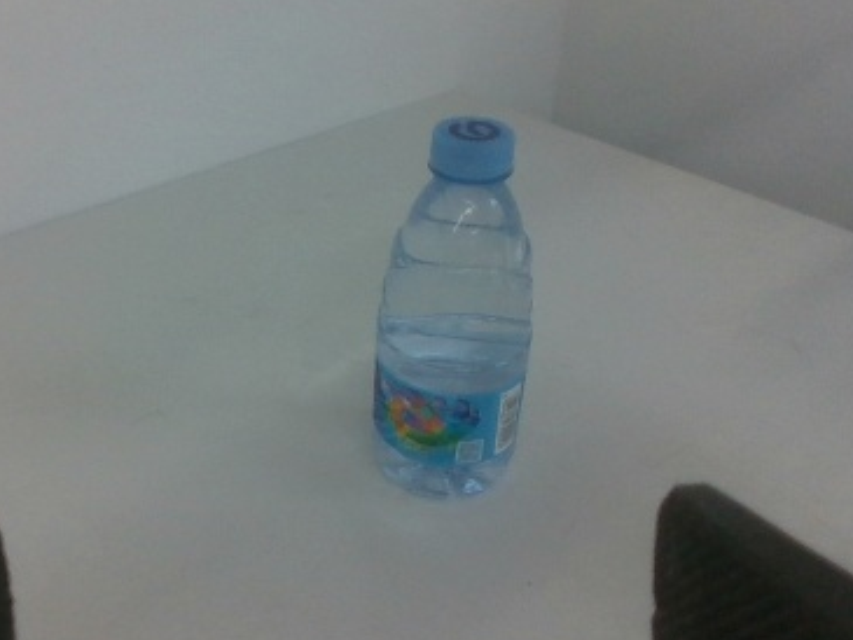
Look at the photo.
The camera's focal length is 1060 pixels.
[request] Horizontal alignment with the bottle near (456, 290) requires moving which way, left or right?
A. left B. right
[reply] B.
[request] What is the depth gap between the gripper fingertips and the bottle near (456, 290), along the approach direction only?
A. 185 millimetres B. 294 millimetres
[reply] B.
